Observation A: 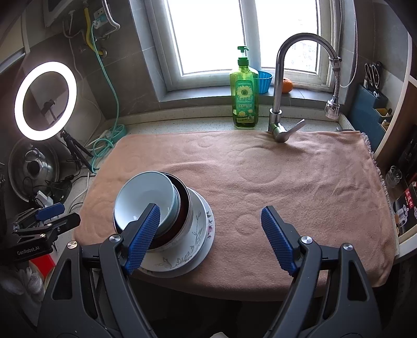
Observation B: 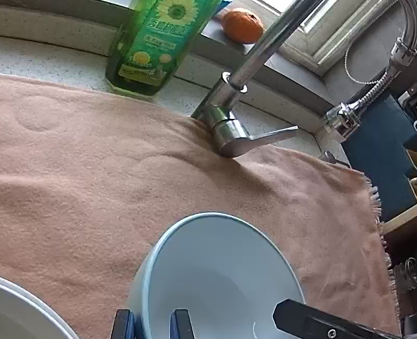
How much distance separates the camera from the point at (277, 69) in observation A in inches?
12.6 in or so.
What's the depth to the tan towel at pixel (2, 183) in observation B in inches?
Maybe 8.4 in.
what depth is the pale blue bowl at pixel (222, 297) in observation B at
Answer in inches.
That's 6.6 in.
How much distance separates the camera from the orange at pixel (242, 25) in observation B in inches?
Looks like 19.7 in.
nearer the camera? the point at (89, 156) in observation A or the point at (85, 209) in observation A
The point at (85, 209) in observation A sits closer.
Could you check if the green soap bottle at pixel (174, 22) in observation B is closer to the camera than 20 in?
Yep.
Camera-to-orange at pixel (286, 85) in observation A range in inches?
19.6 in from the camera.
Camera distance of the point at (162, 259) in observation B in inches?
About 5.6 in.
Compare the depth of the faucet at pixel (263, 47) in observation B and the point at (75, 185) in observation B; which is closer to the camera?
That's the point at (75, 185) in observation B.
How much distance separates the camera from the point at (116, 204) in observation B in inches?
Estimated at 10.5 in.
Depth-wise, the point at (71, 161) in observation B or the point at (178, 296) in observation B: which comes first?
The point at (178, 296) in observation B is closer to the camera.
